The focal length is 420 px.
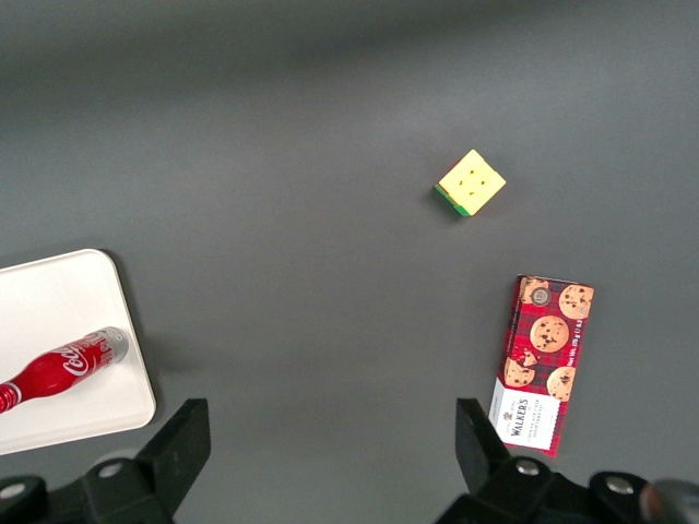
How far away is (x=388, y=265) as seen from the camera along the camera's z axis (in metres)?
0.57

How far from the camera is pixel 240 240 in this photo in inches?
22.65

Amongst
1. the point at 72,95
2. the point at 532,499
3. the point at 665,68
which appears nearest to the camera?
the point at 532,499

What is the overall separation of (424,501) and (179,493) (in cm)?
58.2

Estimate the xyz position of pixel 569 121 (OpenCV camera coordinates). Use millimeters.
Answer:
(274, -180, 533)

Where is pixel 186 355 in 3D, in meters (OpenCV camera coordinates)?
(-0.241, 0.133, 0.600)

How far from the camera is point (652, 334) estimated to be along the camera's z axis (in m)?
0.56

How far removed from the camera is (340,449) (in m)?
0.60

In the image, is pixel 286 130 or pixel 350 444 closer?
pixel 286 130

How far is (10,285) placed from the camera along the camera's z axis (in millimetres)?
599

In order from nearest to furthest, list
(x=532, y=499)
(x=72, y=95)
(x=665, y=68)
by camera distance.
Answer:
1. (x=532, y=499)
2. (x=665, y=68)
3. (x=72, y=95)

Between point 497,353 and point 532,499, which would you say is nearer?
point 532,499

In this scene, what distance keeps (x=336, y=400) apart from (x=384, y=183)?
1.012 feet

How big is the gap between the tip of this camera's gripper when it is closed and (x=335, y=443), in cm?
49.5

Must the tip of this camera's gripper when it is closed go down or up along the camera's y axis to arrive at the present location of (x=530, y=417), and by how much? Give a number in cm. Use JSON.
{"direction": "down", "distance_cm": 14.7}

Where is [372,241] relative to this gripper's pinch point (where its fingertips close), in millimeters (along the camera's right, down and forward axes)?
(34, -81, 410)

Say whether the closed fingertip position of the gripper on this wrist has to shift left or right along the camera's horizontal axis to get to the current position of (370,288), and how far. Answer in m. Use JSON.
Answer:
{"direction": "right", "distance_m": 0.031}

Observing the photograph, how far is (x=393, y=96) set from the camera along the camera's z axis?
0.54 m

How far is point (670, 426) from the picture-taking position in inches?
22.59

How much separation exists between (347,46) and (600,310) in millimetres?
481

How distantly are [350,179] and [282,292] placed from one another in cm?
17.9

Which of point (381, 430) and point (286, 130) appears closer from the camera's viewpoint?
point (286, 130)

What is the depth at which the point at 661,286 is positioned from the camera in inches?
21.72

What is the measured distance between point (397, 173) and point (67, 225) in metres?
0.47

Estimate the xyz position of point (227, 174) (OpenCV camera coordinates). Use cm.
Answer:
(-17.1, -11.9, 56.5)

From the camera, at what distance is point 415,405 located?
0.59m

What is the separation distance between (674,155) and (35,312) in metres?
0.90
